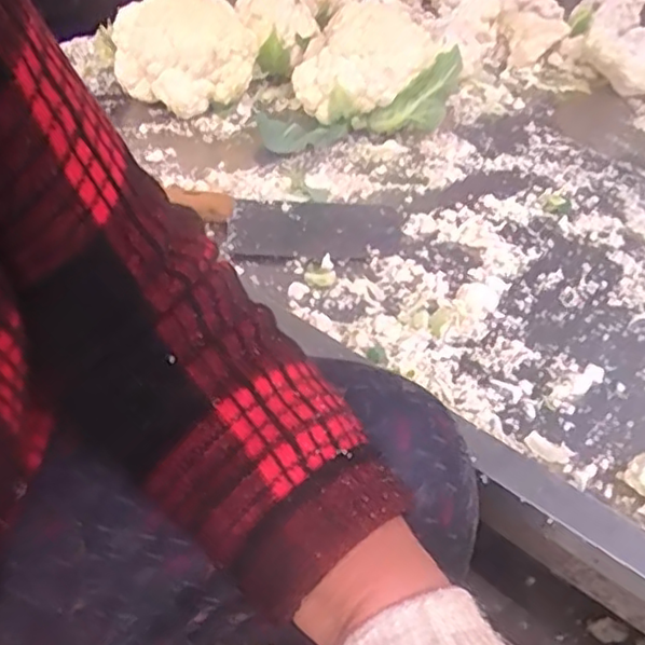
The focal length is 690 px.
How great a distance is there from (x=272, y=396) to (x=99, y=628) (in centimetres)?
18.0

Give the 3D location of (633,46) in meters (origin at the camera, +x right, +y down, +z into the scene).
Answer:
(0.450, -0.397, 1.043)

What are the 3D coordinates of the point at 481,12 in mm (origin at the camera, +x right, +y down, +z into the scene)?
(254, -495, 1150)

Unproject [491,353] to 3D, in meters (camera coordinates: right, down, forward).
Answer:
(0.149, 0.028, 0.616)

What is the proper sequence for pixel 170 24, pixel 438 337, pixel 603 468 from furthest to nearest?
1. pixel 170 24
2. pixel 438 337
3. pixel 603 468

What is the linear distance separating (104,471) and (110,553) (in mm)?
46

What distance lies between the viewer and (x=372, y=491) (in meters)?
0.303

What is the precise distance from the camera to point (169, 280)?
33.6 centimetres

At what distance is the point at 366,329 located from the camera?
62.0 centimetres

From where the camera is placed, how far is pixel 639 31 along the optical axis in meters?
1.072

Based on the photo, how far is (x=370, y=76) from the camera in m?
0.840

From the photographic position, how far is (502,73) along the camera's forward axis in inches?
42.01

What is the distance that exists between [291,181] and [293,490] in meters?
0.536

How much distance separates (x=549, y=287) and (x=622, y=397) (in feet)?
0.480

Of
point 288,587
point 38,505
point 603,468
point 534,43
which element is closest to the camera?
point 288,587

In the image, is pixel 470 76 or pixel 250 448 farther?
pixel 470 76

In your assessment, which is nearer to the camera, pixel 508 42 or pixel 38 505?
pixel 38 505

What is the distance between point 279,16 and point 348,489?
0.822 metres

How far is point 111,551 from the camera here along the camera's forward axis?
0.376 metres

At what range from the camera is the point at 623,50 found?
1048mm

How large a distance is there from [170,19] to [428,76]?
320 mm

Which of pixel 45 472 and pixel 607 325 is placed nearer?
pixel 45 472

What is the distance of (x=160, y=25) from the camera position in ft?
2.812
